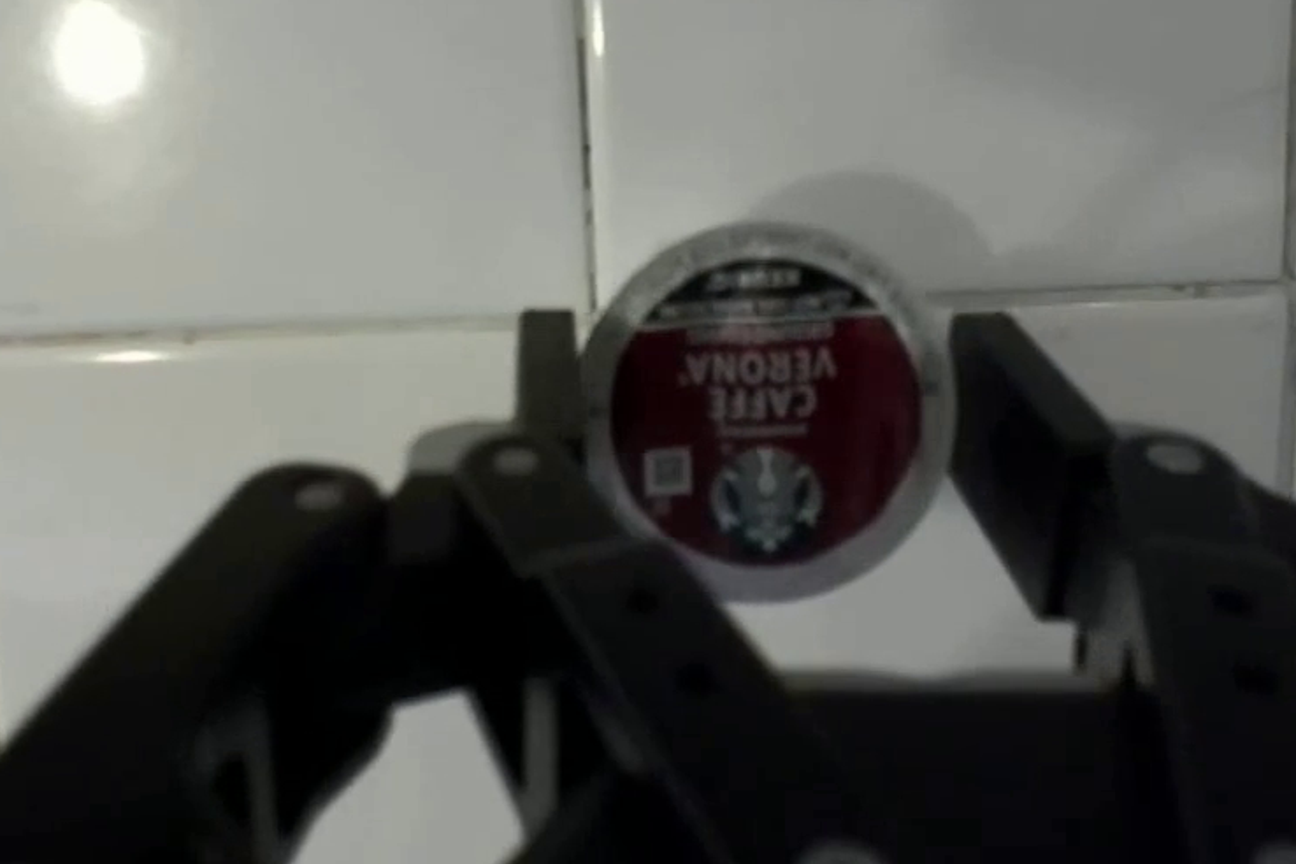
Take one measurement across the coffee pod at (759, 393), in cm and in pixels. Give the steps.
Real size ≈ 5.0 cm
Endpoints: (625, 285), (917, 521)
Size in pixels = √((917 − 625)² + (521 − 285)²) = 375 px
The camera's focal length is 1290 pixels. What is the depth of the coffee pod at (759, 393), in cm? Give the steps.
Depth = focal length × real size ÷ size in pixels = 1290 × 5.0 ÷ 375 = 17.2 cm
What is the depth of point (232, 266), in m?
0.218
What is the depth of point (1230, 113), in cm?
20.7
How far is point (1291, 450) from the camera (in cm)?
21.7
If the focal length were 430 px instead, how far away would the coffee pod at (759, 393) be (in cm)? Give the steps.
Depth = focal length × real size ÷ size in pixels = 430 × 5.0 ÷ 375 = 5.7 cm
